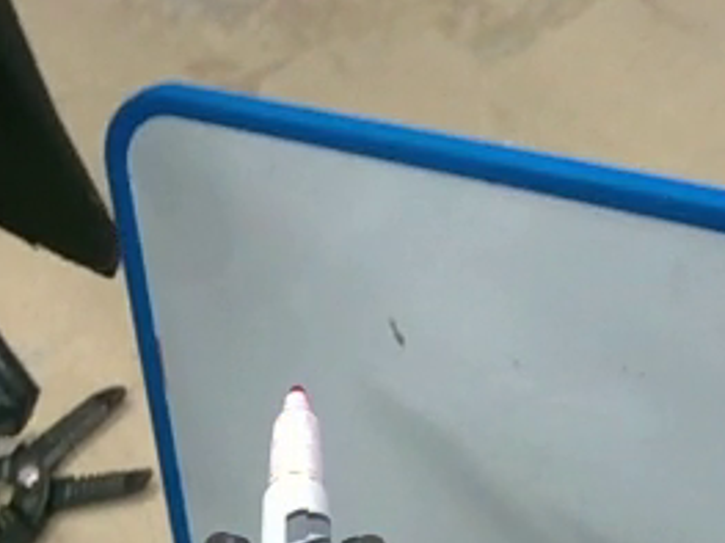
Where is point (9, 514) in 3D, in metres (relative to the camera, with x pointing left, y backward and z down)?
(0.133, -0.439, 0.091)

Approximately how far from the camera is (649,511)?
227mm

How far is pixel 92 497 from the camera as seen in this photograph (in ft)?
1.438

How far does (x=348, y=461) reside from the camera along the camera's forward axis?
0.267 meters

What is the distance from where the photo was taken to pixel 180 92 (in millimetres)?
243

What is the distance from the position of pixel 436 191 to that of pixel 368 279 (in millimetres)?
27

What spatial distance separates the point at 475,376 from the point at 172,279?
75mm

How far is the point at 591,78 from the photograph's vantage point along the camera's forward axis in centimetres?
50.3

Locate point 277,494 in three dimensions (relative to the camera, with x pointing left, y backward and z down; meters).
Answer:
(0.013, -0.170, 0.032)

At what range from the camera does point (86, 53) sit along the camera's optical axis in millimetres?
597

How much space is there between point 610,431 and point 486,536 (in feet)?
0.148

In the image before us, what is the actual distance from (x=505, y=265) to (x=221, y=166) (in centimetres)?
6.3

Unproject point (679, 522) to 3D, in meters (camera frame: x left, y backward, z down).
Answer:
(-0.060, -0.225, 0.048)

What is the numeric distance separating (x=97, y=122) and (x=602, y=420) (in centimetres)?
39.4

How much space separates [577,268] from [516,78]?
1.027 feet

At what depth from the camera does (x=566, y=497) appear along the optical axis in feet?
0.777

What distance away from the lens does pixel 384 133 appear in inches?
8.68

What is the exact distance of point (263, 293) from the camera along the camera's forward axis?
25.6 cm
